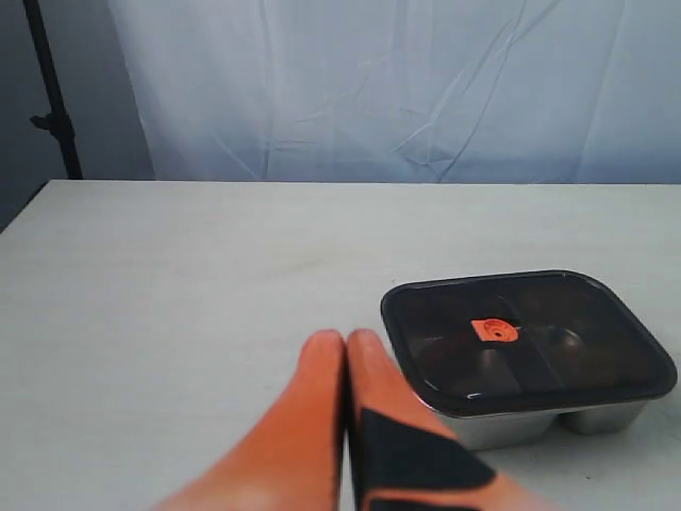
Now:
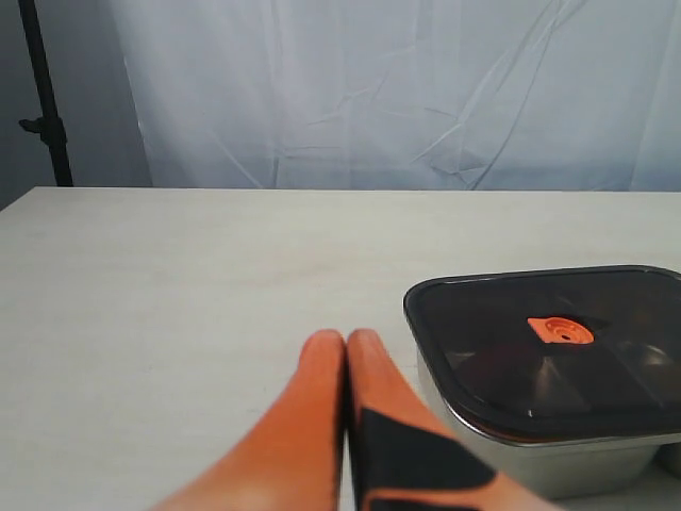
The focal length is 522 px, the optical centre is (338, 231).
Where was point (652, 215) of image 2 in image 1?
[589, 207]
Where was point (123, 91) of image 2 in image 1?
[126, 89]
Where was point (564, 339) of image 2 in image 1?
[497, 336]
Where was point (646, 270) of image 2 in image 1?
[566, 274]
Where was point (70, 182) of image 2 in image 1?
[79, 173]
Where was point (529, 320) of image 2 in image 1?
[472, 322]
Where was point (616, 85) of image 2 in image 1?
[566, 90]
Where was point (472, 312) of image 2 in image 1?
[432, 314]
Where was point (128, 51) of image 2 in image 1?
[129, 54]
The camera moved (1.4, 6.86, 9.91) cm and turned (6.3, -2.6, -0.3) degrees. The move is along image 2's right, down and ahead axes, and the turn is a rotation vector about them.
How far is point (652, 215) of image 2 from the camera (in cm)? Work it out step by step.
Same point in image 1: (589, 207)
Lens distortion: small
Without the rotation = (589, 207) rotated by (-6.3, 2.6, 0.3) degrees = (619, 266)
Shift in y = 266 - 215 = 51 px
Pixels from centre = 266 - 231 = 35 px
Depth = (focal length · move down - pixels from centre · move ahead) / shift = (522 · 6.86 - 35 · 9.91) / 51 = (3580.92 - 346.85) / 51 = 3234.07 / 51 = 63.4 cm
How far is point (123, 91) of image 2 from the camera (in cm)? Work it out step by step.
Same point in image 1: (126, 89)
Lens distortion: small
Without the rotation = (126, 89) rotated by (-6.3, 2.6, 0.3) degrees = (158, 150)
Shift in y = 150 - 91 = 59 px
Pixels from centre = 150 - 231 = -81 px
Depth = (focal length · move down - pixels from centre · move ahead) / shift = (522 · 6.86 - (-81) · 9.91) / 59 = (3580.92 - (-802.71)) / 59 = 4383.63 / 59 = 74.3 cm
